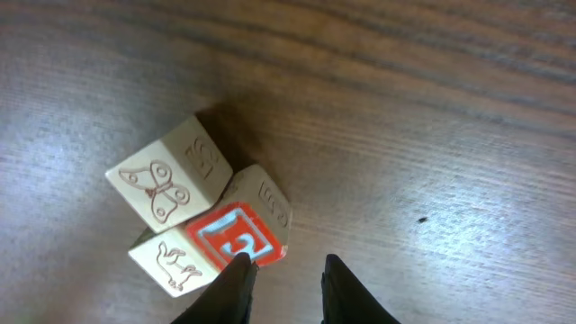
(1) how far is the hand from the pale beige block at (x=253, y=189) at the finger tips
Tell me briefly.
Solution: 1.3 inches from the fingertips.
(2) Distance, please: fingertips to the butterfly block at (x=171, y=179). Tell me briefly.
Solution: Approximately 1.9 inches.
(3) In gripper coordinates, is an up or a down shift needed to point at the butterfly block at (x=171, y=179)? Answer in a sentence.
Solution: You'd move up.
